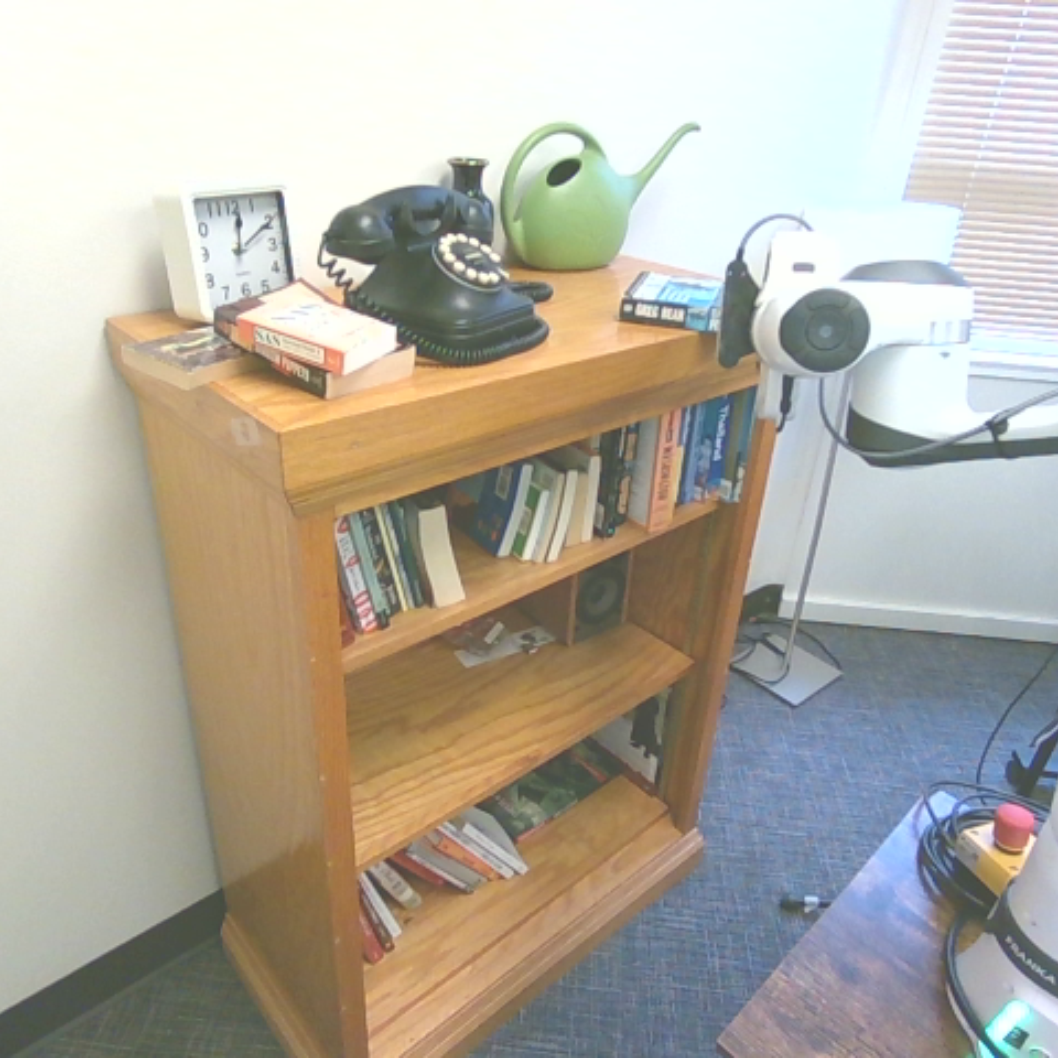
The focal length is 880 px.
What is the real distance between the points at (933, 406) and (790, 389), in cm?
16.4
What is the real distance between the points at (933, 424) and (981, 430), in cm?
4.0
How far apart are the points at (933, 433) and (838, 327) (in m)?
0.13
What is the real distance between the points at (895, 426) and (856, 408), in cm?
4.1
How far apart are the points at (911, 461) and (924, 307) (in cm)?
13.1
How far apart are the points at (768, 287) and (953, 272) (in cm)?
16.7
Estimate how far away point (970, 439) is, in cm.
72.0
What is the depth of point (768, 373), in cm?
90.2
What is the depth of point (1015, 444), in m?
0.69
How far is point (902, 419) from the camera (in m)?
0.75
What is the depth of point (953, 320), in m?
0.73
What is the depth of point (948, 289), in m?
0.72
